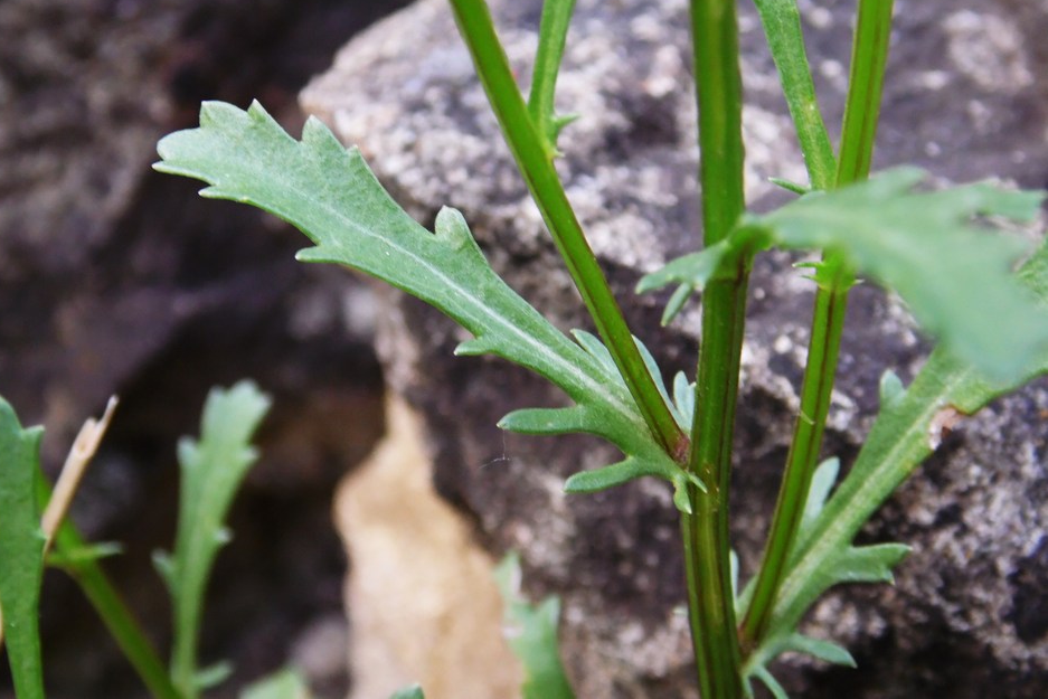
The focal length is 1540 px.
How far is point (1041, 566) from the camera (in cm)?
16.5
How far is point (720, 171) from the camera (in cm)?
11.2
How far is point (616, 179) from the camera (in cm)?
19.5
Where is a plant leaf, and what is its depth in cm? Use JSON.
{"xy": [406, 261], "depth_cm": 13.1}
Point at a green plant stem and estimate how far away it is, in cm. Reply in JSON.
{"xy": [717, 492], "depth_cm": 12.8}
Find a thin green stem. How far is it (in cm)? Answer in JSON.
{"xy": [799, 451], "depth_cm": 13.7}
